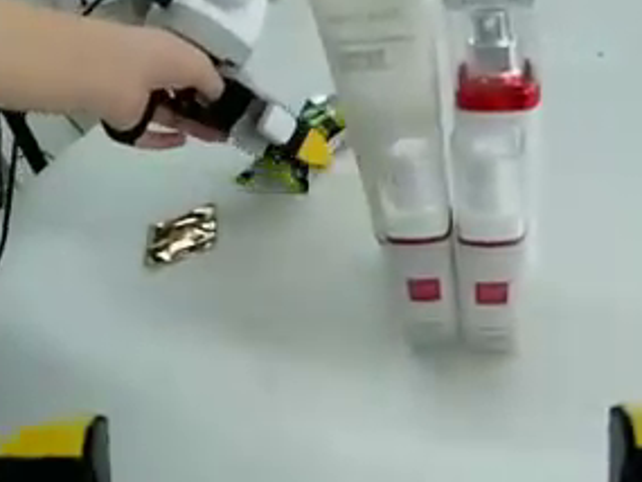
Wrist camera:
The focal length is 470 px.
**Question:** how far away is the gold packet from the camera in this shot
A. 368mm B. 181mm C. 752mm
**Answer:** A. 368mm

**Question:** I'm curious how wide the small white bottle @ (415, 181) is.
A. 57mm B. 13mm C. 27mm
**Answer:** C. 27mm

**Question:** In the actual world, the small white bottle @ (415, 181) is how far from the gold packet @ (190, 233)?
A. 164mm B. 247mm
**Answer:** B. 247mm

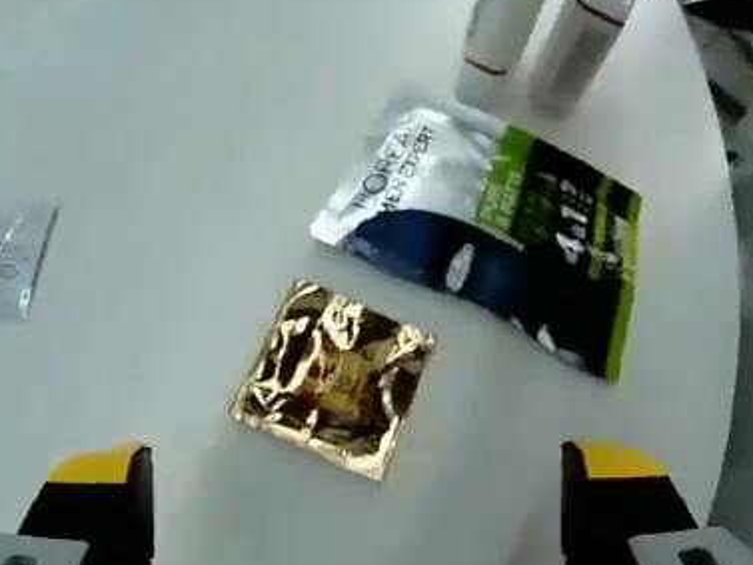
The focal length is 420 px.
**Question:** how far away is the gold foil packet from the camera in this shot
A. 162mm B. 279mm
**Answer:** A. 162mm

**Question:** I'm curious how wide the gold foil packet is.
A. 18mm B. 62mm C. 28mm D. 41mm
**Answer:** B. 62mm

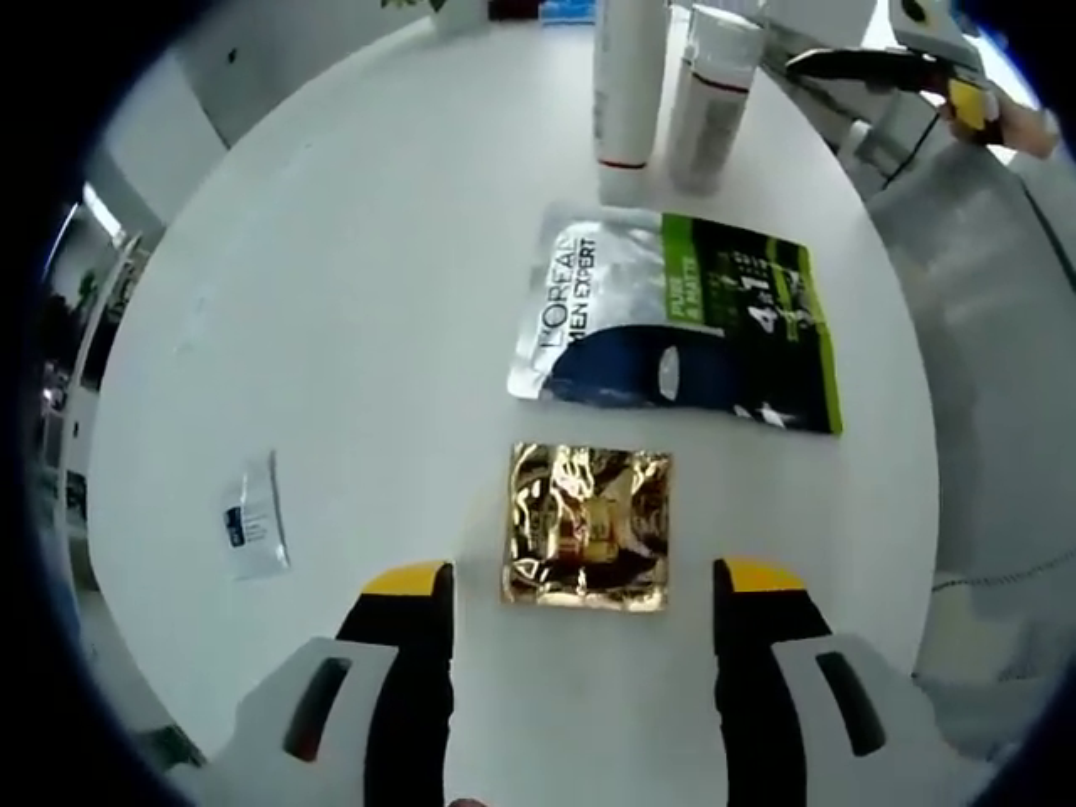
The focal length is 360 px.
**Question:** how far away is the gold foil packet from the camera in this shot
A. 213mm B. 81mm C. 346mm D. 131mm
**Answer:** D. 131mm

